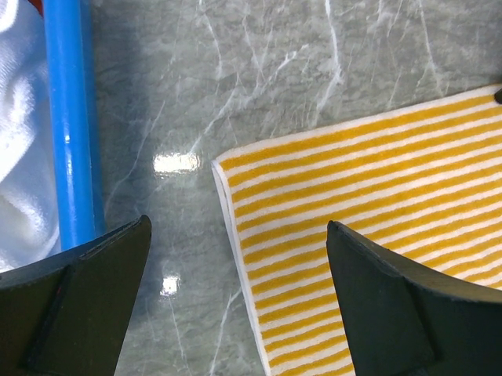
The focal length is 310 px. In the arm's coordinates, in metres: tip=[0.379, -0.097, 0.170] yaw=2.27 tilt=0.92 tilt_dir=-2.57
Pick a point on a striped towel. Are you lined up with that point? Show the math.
Striped towel: pixel (410, 176)
Where the gripper would land if lowered vertically: (217, 211)
Error right in the picture ≈ 0.202 m
Error up in the picture ≈ 0.039 m
Picture right, in the arm's axes = (cos(yaw), sin(yaw)) = (cos(2.27), sin(2.27)) = (-0.644, 0.765)
Picture up, in the arm's axes = (-sin(yaw), cos(yaw)) = (-0.765, -0.644)
Move = error right × picture right + error up × picture up = 0.202 × (-0.644, 0.765) + 0.039 × (-0.765, -0.644) = (-0.160, 0.129) m
Target = tip + move = (0.379, -0.097) + (-0.160, 0.129) = (0.219, 0.032) m
Distance to move = √((-0.160)² + 0.129²) = 0.206 m
Lined up (within 0.02 m)? 0.206 ≥ 0.02, so no
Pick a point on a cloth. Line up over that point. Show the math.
Cloth: pixel (28, 207)
Where the gripper would land if lowered vertically: (217, 211)
Error right in the picture ≈ -0.121 m
Error up in the picture ≈ 0.007 m
Picture right, in the arm's axes = (cos(yaw), sin(yaw)) = (cos(2.27), sin(2.27)) = (-0.644, 0.765)
Picture up, in the arm's axes = (-sin(yaw), cos(yaw)) = (-0.765, -0.644)
Move = error right × picture right + error up × picture up = -0.121 × (-0.644, 0.765) + 0.007 × (-0.765, -0.644) = (0.073, -0.097) m
Target = tip + move = (0.379, -0.097) + (0.073, -0.097) = (0.452, -0.194) m
Distance to move = √(0.073² + (-0.097)²) = 0.121 m
Lined up before moving (within 0.02 m)? 0.121 ≥ 0.02, so no
